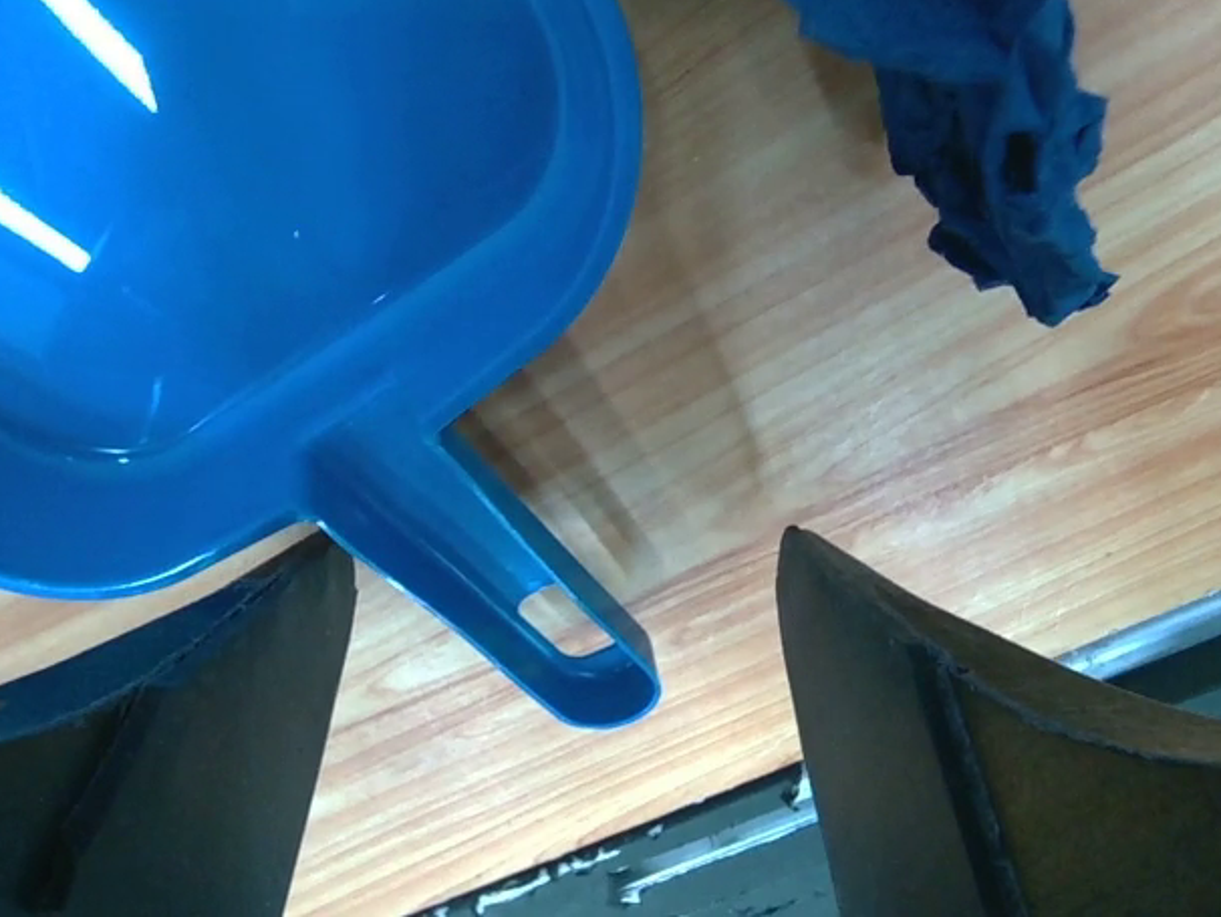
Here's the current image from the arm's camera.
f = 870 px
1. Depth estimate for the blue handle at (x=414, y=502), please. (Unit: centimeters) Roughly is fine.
13 centimeters
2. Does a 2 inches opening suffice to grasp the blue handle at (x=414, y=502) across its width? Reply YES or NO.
YES
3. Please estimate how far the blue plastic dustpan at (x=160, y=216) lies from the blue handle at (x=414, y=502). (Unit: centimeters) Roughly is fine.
5 centimeters
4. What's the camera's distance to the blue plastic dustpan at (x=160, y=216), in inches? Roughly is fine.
5 inches
